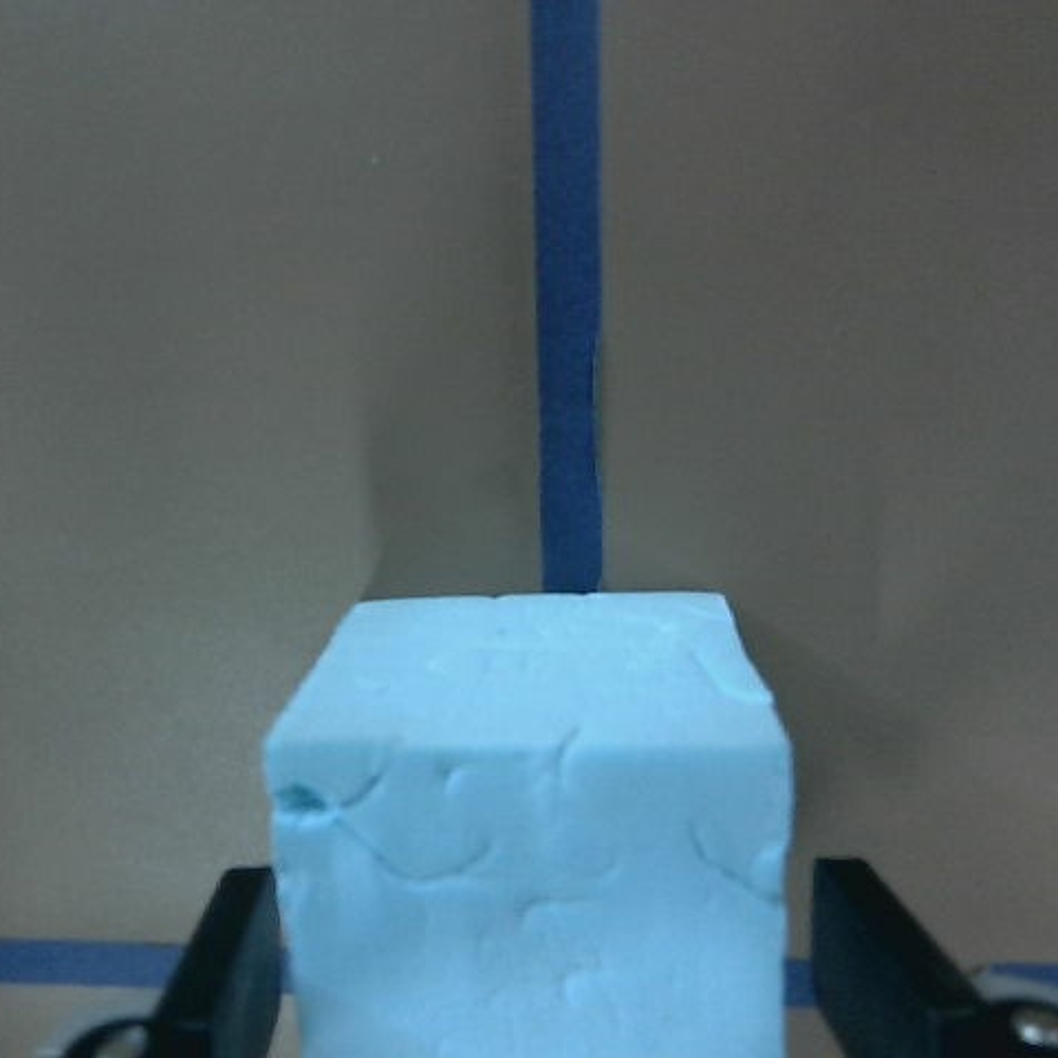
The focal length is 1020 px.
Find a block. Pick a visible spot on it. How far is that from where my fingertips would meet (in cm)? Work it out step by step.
Where the fingertips would meet: at (541, 901), depth ≈ 16.0 cm
Block: at (532, 792), depth ≈ 11.2 cm
Ahead = object depth - fingertip depth = 11.2 - 16.0 = -4.8 cm
Right of the fingertips ≈ -0.5 cm
Down from the fingertips ≈ -2.9 cm
Distance = √(ahead² + right² + down²) = √((-4.8)² + (-0.5)² + (-2.9)²) = 5.6 cm
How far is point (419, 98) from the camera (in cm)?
15.9
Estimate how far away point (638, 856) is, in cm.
11.2
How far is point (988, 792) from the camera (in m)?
0.170
